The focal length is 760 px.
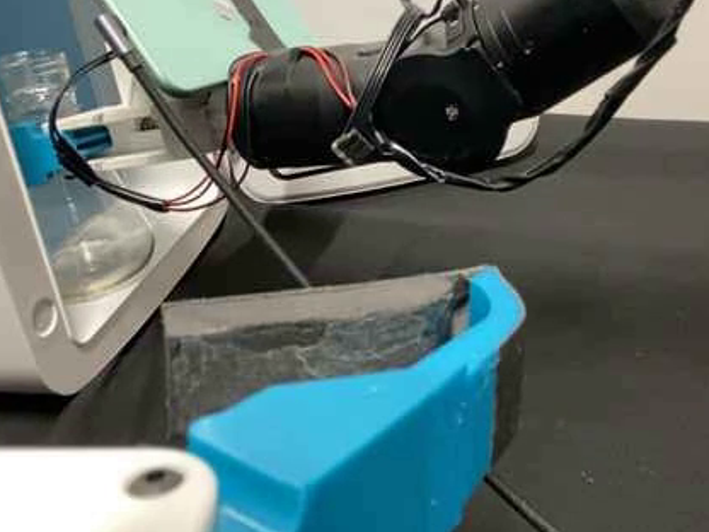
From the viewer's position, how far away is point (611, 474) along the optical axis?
1.097ft

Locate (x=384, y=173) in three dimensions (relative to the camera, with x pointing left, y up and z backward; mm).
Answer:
(-25, 77, -627)

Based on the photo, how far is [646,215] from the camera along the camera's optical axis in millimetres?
540

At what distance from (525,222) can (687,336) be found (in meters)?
0.17

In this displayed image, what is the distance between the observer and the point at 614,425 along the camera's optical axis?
0.36 metres

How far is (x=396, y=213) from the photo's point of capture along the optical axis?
591mm

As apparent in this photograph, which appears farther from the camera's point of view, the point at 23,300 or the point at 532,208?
the point at 532,208

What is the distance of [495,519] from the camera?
1.054ft

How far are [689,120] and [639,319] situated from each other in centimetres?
34.3

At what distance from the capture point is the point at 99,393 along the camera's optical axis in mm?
428

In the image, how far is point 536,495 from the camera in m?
0.33

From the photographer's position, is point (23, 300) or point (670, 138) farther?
point (670, 138)

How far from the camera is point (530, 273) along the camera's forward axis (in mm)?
489

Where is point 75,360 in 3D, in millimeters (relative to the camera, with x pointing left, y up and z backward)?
(145, -49, -411)

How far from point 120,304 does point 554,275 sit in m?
0.27

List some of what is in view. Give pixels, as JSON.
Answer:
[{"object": "flask", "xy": [65, 203]}]

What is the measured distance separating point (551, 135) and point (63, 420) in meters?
0.48

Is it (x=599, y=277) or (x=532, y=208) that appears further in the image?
(x=532, y=208)
